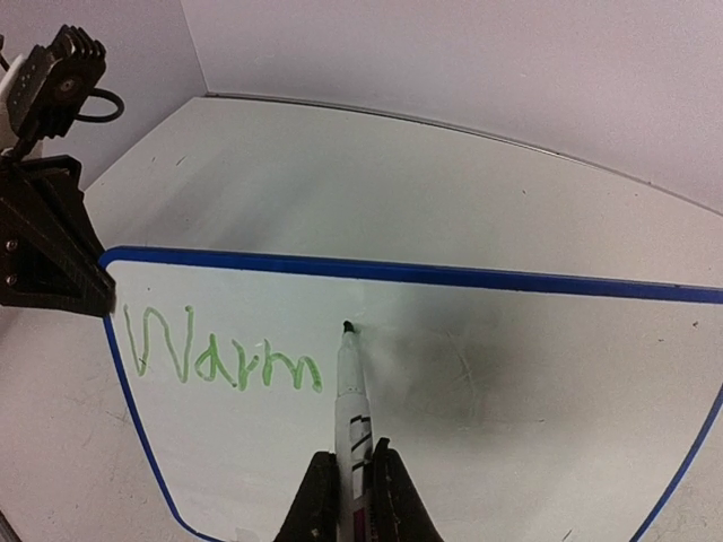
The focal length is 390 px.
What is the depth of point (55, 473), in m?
0.267
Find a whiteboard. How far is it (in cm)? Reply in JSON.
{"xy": [519, 384], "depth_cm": 13.2}
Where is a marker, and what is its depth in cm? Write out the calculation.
Location: (349, 401)
Edges: (334, 431), (372, 431)
Apparent size = 372 − 334 = 38 px
Real size ≈ 1.0 cm
Depth = focal length × real size ÷ apparent size = 390 × 1.0 ÷ 38 = 10.3 cm
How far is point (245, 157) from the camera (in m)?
0.538
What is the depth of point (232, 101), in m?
0.668
